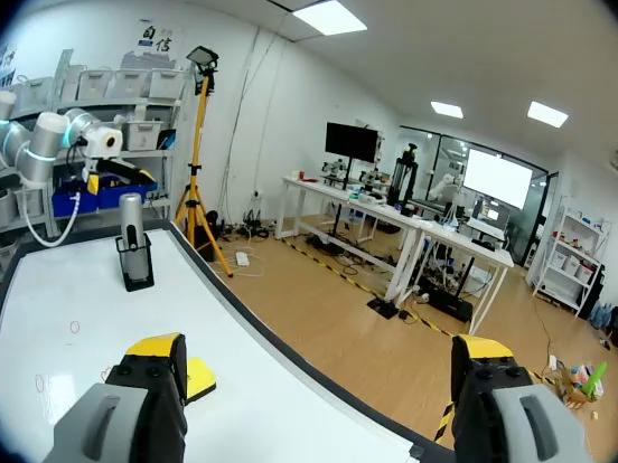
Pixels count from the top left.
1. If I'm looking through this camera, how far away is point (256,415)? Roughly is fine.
0.2 meters.
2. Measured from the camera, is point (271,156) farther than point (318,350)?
Yes.
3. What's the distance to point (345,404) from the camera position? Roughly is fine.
0.3 meters.
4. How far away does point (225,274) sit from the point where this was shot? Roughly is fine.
1.9 meters.
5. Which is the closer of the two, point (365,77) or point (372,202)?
Point (372,202).
